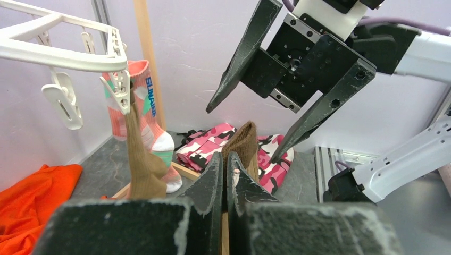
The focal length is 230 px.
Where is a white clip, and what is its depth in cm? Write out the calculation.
Position in the image: (58, 91)
Edge pixels: (50, 102), (74, 95)
Size in the image = sqrt((74 - 50)^2 + (102 - 95)^2) = 25 px
Actual size ≈ 2.1 cm
Depth = focal length * actual size / size in the image = 230 * 2.1 / 25 = 19.3 cm
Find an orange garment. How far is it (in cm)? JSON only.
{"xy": [32, 199], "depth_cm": 54.7}
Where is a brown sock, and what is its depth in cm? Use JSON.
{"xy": [241, 144], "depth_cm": 15.0}
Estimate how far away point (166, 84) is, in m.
0.809
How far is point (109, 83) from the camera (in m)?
0.269
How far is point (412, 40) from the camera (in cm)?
27.8
